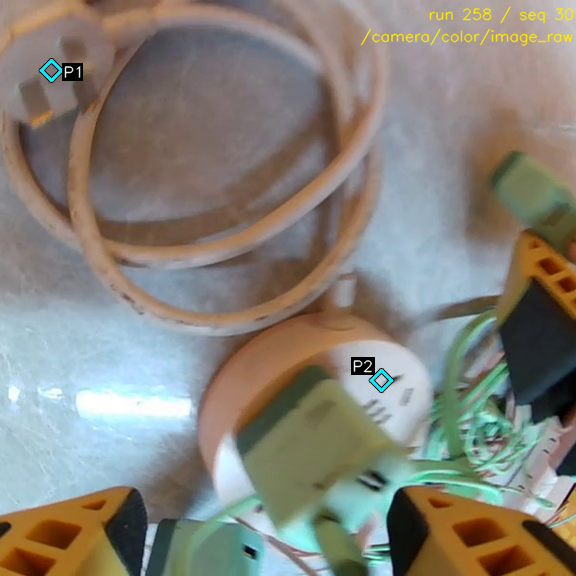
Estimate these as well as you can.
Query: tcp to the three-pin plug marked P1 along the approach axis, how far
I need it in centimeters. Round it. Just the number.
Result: 4
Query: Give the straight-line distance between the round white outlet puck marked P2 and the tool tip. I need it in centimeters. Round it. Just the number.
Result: 7
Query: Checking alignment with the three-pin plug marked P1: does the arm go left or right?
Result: left
